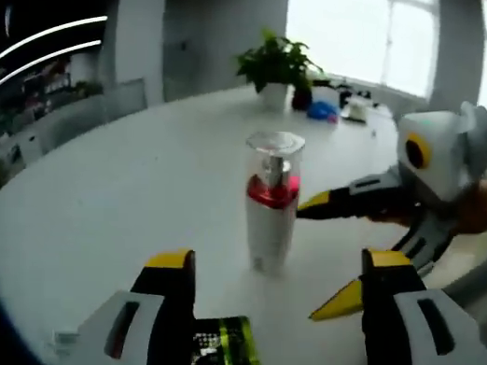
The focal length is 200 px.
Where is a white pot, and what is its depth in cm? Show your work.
Position in the image: (272, 95)
Endpoints: (259, 94), (284, 98)
Apparent size = √((284 - 259)² + (98 - 94)²) = 25 px
Actual size ≈ 11.1 cm
Depth = focal length × actual size / apparent size = 200 × 11.1 / 25 = 88.8 cm
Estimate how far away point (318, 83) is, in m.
0.97
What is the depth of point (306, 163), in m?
0.47
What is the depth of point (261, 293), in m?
0.19
